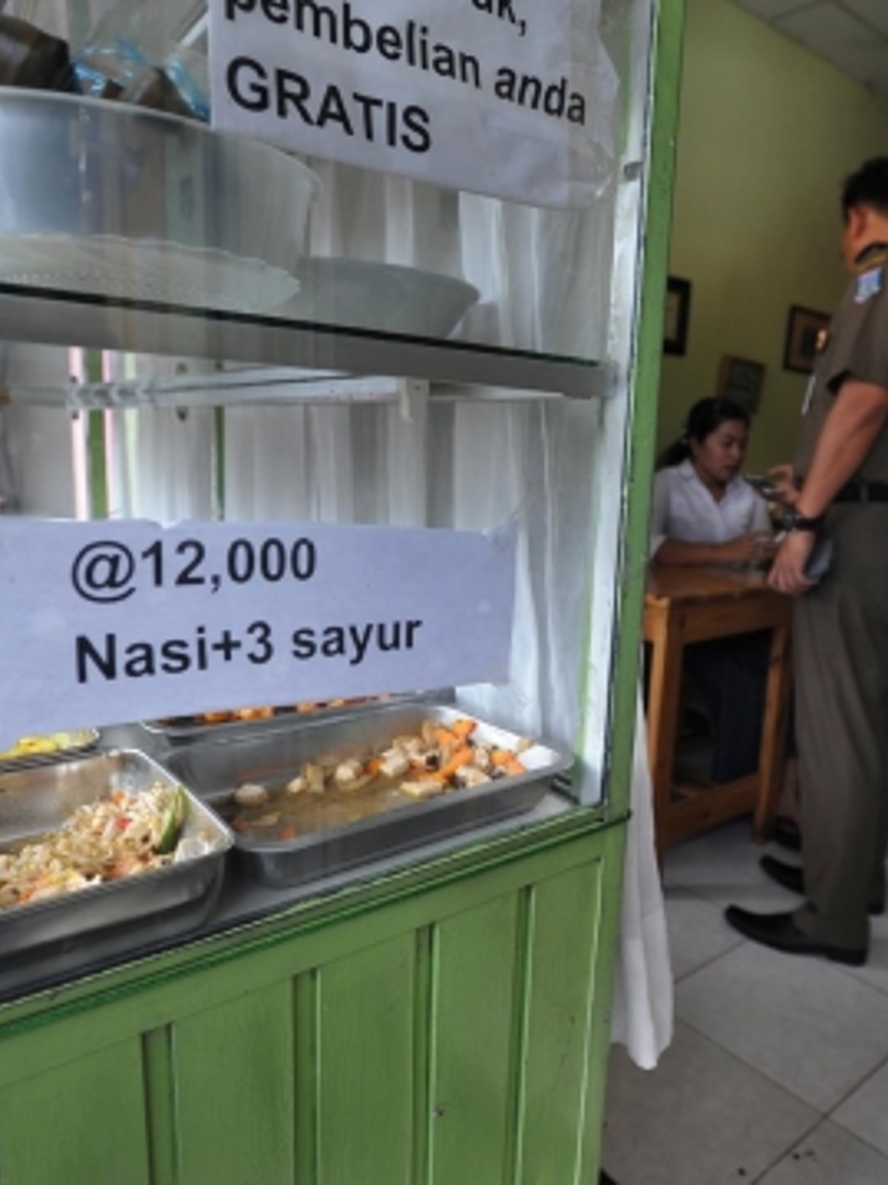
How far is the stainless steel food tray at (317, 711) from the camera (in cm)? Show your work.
Edges: (149, 735), (453, 696)
Real span ~ 35.2 cm
Span in pixels = sqrt((453 - 149)**2 + (735 - 696)**2) = 306 px
Focal length ~ 830 px
Depth = focal length * real span / span in pixels = 830 * 35.2 / 306 = 95.5 cm
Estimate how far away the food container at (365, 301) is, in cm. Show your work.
Edges: (300, 279), (475, 302)
Real span ~ 15.9 cm
Span in pixels = sqrt((475 - 300)**2 + (302 - 279)**2) = 177 px
Depth = focal length * real span / span in pixels = 830 * 15.9 / 177 = 74.6 cm
